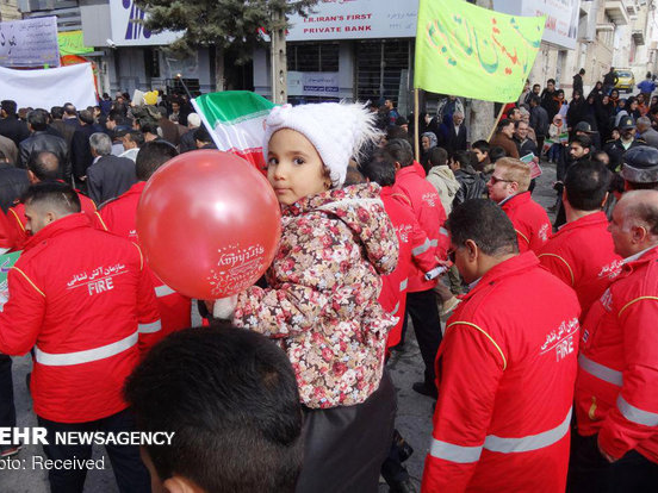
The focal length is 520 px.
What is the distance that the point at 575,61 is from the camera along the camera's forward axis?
2417cm

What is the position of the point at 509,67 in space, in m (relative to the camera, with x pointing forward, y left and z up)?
(6.51, -2.24, 2.23)

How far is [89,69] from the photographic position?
40.5 ft

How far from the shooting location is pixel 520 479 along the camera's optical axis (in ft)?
6.85

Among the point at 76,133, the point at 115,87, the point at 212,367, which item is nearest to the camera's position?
the point at 212,367

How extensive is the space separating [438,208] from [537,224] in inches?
36.5

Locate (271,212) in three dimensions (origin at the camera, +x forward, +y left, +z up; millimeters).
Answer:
(1440, 160, 94)

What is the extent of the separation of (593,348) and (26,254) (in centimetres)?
268

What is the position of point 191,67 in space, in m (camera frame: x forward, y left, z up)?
(20.80, 5.52, 7.19)

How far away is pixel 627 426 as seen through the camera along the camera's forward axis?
2143mm

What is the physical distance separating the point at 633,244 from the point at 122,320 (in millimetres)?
2486

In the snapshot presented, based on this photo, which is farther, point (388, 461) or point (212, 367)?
point (388, 461)

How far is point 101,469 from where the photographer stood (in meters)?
3.43

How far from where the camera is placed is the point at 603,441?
2234 millimetres

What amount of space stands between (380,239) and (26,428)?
11.6 feet

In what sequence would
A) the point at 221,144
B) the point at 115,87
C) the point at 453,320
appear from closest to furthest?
the point at 453,320 → the point at 221,144 → the point at 115,87

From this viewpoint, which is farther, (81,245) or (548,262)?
(548,262)

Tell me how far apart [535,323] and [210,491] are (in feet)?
4.66

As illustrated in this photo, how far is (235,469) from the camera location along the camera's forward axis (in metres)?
1.01

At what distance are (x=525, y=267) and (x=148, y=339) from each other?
196cm

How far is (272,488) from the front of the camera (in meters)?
1.05

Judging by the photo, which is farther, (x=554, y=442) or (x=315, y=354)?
(x=554, y=442)

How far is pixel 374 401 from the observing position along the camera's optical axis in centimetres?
170
